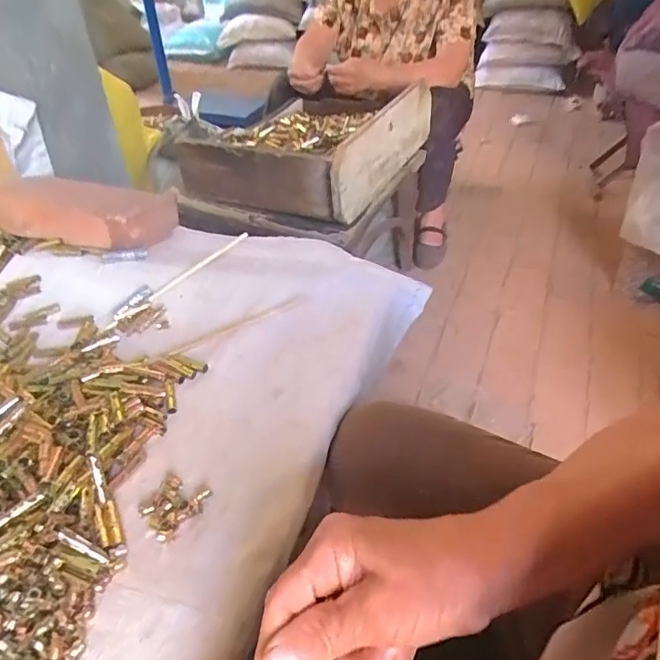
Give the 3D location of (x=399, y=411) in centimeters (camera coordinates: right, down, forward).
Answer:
(5.7, 6.6, 42.3)

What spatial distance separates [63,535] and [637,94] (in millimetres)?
1845

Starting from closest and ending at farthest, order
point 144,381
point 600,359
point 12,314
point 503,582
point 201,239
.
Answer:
point 503,582, point 144,381, point 12,314, point 201,239, point 600,359

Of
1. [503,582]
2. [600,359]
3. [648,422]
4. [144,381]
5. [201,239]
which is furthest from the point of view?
[600,359]

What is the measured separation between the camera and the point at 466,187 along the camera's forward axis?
5.921ft

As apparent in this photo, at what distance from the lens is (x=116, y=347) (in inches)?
21.44

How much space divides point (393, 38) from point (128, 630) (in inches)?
57.17

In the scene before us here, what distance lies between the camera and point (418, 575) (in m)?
0.246

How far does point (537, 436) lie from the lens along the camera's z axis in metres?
1.125

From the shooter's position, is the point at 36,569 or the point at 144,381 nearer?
the point at 36,569

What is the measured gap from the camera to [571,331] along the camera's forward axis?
4.745 ft

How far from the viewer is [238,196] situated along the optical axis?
1.011 metres

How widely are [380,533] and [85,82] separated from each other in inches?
32.15

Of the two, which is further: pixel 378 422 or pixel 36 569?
pixel 378 422

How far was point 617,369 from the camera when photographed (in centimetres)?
120.2

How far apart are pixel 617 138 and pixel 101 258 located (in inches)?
77.57

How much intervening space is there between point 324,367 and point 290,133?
67.6 centimetres

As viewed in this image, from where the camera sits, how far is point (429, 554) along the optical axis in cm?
25.5

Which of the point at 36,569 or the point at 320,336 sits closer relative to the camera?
the point at 36,569

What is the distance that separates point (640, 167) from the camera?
56.83 inches

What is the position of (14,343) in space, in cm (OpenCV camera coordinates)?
(-33.8, 1.4, 55.7)

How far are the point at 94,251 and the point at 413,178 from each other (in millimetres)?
895

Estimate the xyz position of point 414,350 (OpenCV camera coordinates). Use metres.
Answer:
(0.212, 0.051, 1.309)
